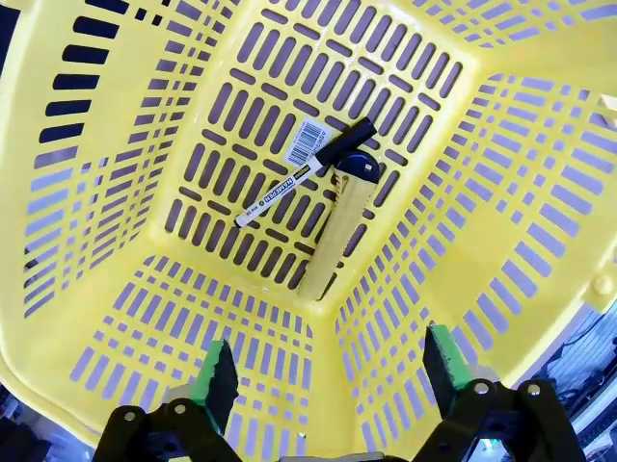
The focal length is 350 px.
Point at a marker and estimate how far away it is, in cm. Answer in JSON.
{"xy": [348, 141], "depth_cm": 25.6}
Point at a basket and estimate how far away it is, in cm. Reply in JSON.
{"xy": [152, 115], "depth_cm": 19.9}
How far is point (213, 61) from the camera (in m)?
0.23
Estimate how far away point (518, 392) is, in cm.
8.2
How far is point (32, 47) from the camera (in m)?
0.08
